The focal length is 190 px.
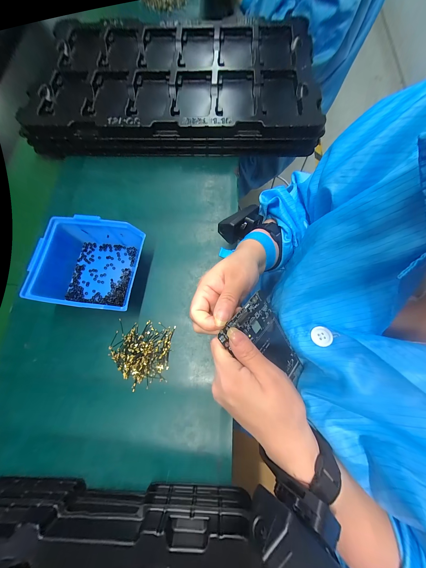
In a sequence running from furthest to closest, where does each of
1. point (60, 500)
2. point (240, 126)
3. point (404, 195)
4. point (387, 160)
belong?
point (240, 126)
point (60, 500)
point (387, 160)
point (404, 195)

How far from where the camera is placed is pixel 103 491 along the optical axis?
0.234 meters

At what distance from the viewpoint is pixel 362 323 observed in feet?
0.571

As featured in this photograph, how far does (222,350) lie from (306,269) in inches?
4.85

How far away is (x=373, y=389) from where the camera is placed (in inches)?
5.55

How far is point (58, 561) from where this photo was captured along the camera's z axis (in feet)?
0.605

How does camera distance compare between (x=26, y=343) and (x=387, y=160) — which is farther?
(x=26, y=343)

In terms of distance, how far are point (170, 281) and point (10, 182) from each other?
0.531 m

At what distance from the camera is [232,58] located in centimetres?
46.2

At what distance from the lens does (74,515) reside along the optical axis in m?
0.206

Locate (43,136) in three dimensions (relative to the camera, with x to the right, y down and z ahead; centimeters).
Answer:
(-31.9, -27.8, 35.4)

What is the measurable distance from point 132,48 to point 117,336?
615 mm

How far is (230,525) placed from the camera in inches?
7.59

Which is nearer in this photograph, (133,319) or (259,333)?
(259,333)

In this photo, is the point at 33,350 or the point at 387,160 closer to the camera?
the point at 387,160

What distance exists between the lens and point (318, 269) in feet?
0.624

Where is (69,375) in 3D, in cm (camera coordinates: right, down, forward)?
(-21.1, 13.4, 27.7)

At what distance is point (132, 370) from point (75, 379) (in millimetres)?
86

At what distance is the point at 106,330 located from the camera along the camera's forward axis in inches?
11.49

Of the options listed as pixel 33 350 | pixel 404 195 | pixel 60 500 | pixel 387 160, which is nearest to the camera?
pixel 404 195

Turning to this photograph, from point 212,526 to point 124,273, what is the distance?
32.9 centimetres

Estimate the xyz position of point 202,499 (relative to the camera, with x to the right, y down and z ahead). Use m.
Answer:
(-0.012, 0.248, 0.217)

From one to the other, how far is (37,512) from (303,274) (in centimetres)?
38.1
